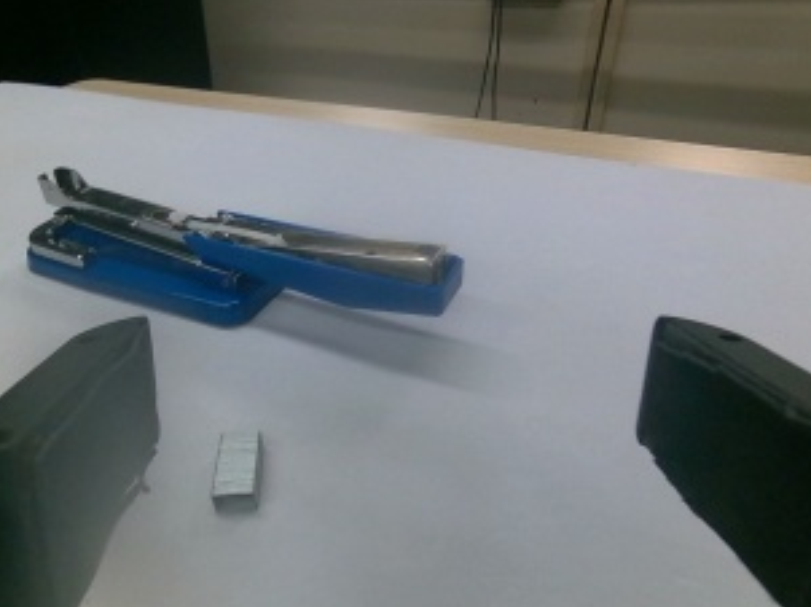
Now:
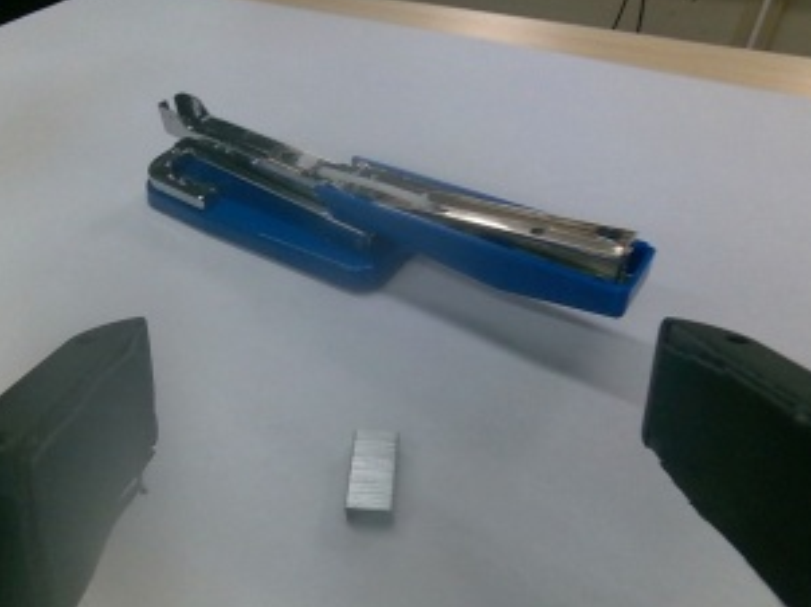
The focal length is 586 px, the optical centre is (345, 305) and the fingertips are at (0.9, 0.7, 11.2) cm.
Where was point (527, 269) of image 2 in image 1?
[365, 285]
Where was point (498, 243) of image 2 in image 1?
[341, 266]
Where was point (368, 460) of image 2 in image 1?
[234, 455]
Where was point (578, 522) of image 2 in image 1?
[419, 487]
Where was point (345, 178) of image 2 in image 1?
[211, 228]
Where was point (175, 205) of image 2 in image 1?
[55, 267]
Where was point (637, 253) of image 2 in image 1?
[447, 263]
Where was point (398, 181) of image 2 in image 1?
[257, 226]
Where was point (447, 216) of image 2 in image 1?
[298, 249]
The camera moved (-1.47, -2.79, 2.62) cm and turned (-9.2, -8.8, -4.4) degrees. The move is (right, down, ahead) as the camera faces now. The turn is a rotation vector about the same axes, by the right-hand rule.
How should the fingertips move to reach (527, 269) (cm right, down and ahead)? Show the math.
Same point in image 1: (365, 285)
Lens distortion: small
Corrected for the turn = (365, 285) rotated by (9.2, 8.8, 4.4) degrees = (463, 193)
Parallax in y = 193 − 269 = -76 px
Pixels from centre = 193 − 305 = -112 px
Depth = (focal length × move down − pixels from centre × move ahead) ÷ parallax = (586 × (-2.79) − (-112) × 2.62) ÷ (-76) = (-1634.94 − (-293.44)) ÷ (-76) = -1341.5 ÷ (-76) = 17.7 cm
Right of the camera = (x − centre x) × depth ÷ focal length = (527 − 345) × 17.7 ÷ 586 = 5.5 cm
Down from the camera = (y − centre y) × depth ÷ focal length = (269 − 305) × 17.7 ÷ 586 = -1.1 cm
From the fingertips = (right, down, depth) − fingertips = (5.5, -1.1, 17.7) − (0.9, 0.7, 11.2) = (4.6, -1.8, 6.5) cm
Would closing now pinch that exact spot? no
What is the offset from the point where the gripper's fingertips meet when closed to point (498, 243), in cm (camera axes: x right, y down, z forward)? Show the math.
Same point in image 1: (341, 266)
Lens distortion: small
Corrected for the turn = (341, 266) rotated by (9.2, 8.8, 4.4) degrees = (440, 172)
Parallax in y = 172 − 243 = -71 px
Pixels from centre = 172 − 305 = -133 px
Depth = (focal length × move down − pixels from centre × move ahead) ÷ parallax = (586 × (-2.79) − (-133) × 2.62) ÷ (-71) = (-1634.94 − (-348.46)) ÷ (-71) = -1286.48 ÷ (-71) = 18.1 cm
Right of the camera = (x − centre x) × depth ÷ focal length = (498 − 345) × 18.1 ÷ 586 = 4.7 cm
Down from the camera = (y − centre y) × depth ÷ focal length = (243 − 305) × 18.1 ÷ 586 = -1.9 cm
From the fingertips = (right, down, depth) − fingertips = (4.7, -1.9, 18.1) − (0.9, 0.7, 11.2) = (3.8, -2.6, 6.9) cm
Would closing now pinch that exact spot? no
